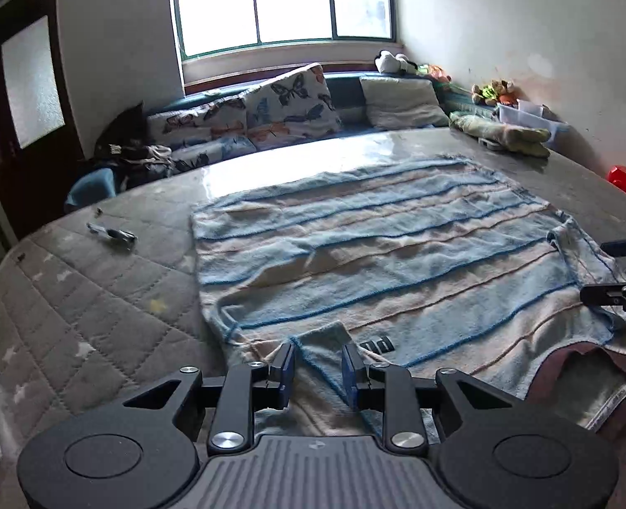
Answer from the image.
**Of pixel column 212, row 69 and pixel column 71, row 276, which is a longer way from the camera? Use a full sentence.**
In this photo, of pixel column 212, row 69 and pixel column 71, row 276, the more distant one is pixel column 212, row 69.

**Of pixel column 434, row 79 and pixel column 179, row 244, which is a longer way from the camera? Use a full sentence.**
In this photo, of pixel column 434, row 79 and pixel column 179, row 244, the more distant one is pixel column 434, row 79.

**Of pixel column 234, row 421 and pixel column 583, row 293, which is a longer way from the camera? Use a full sentence.**
In this photo, of pixel column 234, row 421 and pixel column 583, row 293, the more distant one is pixel column 583, row 293.

**Tell me the distance from the viewpoint to pixel column 73, row 219. Use a full sentence.**
Pixel column 73, row 219 lies at roughly 42.9 cm from the camera.

**how far apart pixel column 179, row 244 and pixel column 583, row 293
Use a full sentence.**
Between pixel column 179, row 244 and pixel column 583, row 293, the distance is 39.9 cm.

